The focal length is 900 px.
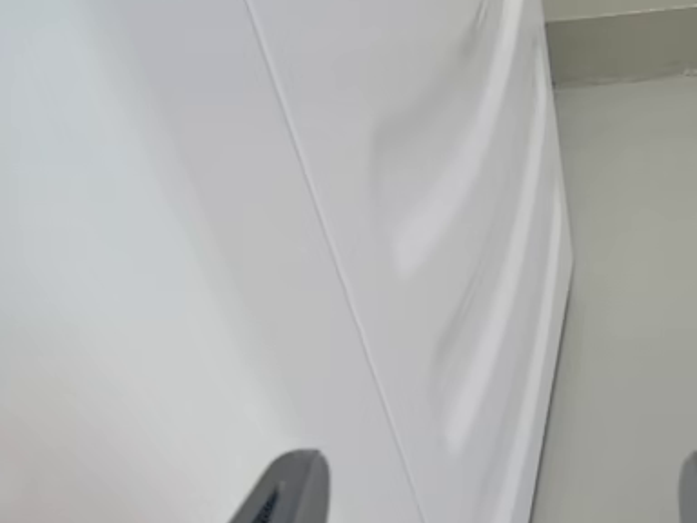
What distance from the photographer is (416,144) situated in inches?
13.88

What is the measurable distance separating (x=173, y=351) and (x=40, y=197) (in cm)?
4.7

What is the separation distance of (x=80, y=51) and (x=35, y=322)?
81 millimetres

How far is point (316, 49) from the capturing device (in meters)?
0.268

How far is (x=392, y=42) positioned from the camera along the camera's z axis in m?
0.329

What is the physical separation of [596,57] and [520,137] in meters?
0.511

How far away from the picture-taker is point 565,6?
3.336 feet

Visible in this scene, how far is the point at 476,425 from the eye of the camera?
0.413 meters

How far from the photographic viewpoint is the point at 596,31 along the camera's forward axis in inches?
38.79

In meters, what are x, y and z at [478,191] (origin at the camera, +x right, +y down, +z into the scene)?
(0.062, -0.033, 0.438)

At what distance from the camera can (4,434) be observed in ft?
0.897

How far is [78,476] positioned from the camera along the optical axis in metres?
0.277

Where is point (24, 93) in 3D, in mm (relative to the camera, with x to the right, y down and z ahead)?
(-65, -33, 197)

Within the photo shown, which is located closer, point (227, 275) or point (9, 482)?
point (227, 275)

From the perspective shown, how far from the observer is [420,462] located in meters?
0.337

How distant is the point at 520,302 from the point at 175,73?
0.353 metres

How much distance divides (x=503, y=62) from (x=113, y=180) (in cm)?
34.5

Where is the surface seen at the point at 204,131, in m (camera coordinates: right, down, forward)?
(-0.032, -0.028, 0.211)

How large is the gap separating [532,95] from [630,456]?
0.243 metres
